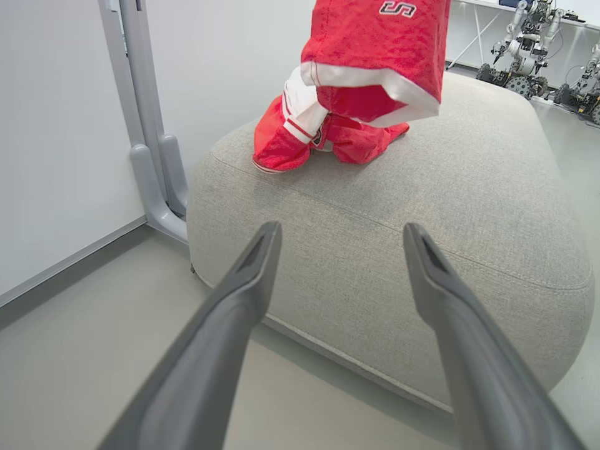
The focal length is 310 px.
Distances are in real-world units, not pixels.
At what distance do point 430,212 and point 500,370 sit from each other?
12.29 inches

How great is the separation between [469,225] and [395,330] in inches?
6.17

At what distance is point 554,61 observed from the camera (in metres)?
2.508

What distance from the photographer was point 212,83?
29.76 inches

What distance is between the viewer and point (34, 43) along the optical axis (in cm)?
46.0

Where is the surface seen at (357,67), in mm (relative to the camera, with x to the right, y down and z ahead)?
(45, -121, 230)

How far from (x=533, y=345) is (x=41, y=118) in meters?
0.749

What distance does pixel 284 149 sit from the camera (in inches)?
13.87

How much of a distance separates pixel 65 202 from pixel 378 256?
22.38 inches

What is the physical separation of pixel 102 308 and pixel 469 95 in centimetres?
94.8

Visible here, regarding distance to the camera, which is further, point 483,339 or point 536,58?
point 536,58

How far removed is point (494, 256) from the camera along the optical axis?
304 millimetres

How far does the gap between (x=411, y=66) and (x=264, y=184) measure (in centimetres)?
24.1

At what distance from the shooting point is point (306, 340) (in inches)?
19.51

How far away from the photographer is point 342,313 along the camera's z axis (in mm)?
396

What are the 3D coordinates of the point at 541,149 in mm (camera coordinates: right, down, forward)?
(457, -146, 517)

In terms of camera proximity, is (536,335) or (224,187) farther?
(224,187)

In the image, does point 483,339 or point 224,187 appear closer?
point 483,339

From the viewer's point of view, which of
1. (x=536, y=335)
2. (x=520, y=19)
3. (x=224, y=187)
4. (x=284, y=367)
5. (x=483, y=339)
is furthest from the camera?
(x=520, y=19)

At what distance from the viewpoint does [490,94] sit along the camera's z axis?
76.3cm

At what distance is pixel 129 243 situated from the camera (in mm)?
764

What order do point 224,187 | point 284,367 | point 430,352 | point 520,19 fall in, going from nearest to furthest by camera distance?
point 430,352 → point 224,187 → point 284,367 → point 520,19

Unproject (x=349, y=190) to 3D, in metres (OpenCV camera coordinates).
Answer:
(0.063, -0.044, 0.376)
